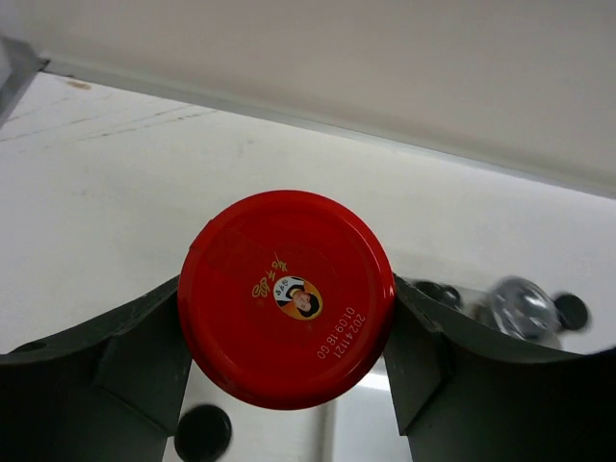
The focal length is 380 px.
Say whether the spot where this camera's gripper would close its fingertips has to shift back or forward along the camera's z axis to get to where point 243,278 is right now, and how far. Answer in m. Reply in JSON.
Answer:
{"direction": "back", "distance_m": 0.039}

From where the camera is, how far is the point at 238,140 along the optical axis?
1.711ft

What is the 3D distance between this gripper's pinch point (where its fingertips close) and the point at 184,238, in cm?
32.2

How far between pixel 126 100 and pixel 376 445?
531 mm

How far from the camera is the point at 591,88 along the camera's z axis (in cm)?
47.4

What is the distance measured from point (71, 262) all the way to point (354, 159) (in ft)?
1.258

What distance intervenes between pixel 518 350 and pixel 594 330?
0.561 metres

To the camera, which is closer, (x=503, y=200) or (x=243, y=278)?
(x=243, y=278)

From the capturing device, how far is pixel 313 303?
0.364ft

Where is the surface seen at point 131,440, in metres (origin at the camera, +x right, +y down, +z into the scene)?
(-0.040, 0.048, 0.088)

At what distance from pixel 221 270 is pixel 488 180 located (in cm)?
57.3

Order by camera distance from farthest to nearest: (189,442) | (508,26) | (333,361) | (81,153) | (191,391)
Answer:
(81,153), (508,26), (191,391), (189,442), (333,361)

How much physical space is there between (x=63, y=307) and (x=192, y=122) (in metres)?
0.285

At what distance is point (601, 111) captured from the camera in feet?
1.647

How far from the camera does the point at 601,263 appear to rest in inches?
21.64

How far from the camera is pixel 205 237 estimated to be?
0.372 ft

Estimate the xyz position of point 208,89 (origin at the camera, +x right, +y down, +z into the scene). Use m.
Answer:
(-0.139, -0.221, 0.561)

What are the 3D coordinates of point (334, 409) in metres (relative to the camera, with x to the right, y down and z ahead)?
(0.035, 0.179, 0.386)

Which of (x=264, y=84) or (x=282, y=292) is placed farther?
(x=264, y=84)

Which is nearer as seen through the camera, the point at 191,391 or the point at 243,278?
the point at 243,278

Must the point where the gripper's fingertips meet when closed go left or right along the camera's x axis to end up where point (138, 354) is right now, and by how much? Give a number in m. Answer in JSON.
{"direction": "left", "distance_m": 0.035}

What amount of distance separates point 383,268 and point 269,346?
4.1 centimetres

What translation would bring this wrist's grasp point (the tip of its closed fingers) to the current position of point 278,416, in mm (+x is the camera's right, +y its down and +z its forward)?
(-18, 164, 226)

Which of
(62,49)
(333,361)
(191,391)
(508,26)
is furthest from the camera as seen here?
(62,49)

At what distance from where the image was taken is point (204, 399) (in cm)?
37.0

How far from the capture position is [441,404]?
8.1 centimetres

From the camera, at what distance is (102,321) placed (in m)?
0.092
